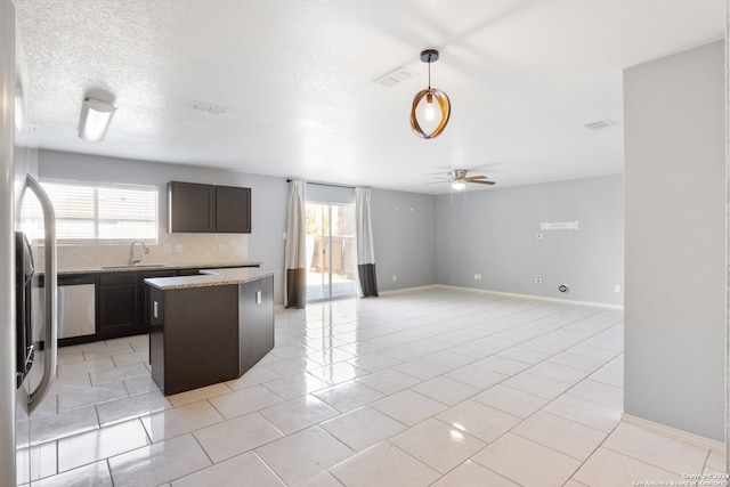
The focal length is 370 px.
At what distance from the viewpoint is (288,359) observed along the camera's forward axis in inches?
155

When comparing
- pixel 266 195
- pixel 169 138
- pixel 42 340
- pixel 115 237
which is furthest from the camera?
pixel 266 195

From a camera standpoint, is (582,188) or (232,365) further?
(582,188)

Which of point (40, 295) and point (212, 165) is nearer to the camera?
point (40, 295)

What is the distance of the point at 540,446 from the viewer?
2320mm

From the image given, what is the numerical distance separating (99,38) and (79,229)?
12.6ft

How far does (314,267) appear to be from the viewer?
7832mm

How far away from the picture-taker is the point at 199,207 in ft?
18.7

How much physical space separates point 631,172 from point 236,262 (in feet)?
17.4

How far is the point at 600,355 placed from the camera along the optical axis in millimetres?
4113

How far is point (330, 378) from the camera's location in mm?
3436

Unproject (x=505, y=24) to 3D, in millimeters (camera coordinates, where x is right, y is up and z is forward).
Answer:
(792, 1232, 2078)

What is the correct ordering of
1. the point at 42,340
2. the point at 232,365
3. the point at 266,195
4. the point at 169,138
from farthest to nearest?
the point at 266,195 > the point at 169,138 > the point at 232,365 > the point at 42,340

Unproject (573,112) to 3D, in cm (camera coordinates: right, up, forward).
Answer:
(197, 124, 349)

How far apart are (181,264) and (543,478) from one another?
214 inches

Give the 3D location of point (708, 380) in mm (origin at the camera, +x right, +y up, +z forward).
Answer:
(2089, -831, 2244)

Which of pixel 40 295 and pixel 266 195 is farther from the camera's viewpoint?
pixel 266 195

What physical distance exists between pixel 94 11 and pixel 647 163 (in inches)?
135

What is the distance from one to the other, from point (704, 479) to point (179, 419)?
3229mm

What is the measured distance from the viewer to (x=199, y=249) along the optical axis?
19.7 feet

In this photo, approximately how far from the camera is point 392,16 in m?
1.99

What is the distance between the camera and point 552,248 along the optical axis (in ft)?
24.7

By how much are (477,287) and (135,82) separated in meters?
7.81
